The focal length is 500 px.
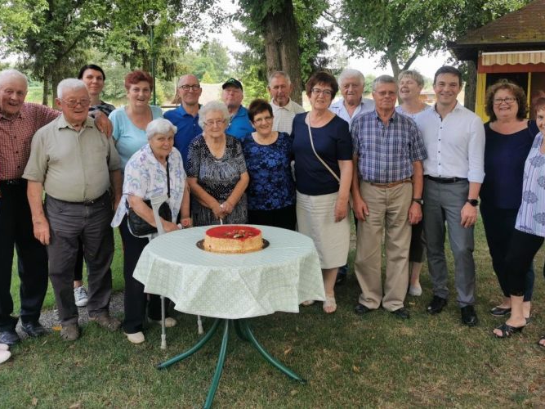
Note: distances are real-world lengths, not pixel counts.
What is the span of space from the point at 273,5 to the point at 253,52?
22.6 meters

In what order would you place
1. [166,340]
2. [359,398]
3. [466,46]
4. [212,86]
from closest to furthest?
[359,398] < [166,340] < [466,46] < [212,86]

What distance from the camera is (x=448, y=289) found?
4.59 m

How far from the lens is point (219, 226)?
3.34m

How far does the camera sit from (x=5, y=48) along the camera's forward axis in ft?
83.5

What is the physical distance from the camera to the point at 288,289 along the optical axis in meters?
2.82

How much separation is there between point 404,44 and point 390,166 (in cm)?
1954

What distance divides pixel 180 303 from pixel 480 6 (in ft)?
64.6

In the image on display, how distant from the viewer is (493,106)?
3.94 metres

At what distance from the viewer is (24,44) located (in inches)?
887

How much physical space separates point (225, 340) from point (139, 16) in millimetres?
11550

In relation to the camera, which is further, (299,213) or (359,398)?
(299,213)

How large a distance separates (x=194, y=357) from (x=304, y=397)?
902 mm

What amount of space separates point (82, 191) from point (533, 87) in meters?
14.8

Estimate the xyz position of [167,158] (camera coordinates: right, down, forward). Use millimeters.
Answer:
(-766, -336, 3650)

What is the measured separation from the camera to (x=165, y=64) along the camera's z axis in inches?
1086

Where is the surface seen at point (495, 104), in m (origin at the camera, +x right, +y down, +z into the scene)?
(1.71, -0.77, 3.85)

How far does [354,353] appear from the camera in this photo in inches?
142

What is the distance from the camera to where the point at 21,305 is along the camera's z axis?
12.8 feet

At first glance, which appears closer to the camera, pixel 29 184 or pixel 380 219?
pixel 29 184

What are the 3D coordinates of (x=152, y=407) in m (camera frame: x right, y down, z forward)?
(-0.71, 1.19, 2.95)

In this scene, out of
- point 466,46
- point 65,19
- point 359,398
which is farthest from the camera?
point 65,19

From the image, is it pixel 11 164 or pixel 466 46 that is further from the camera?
pixel 466 46
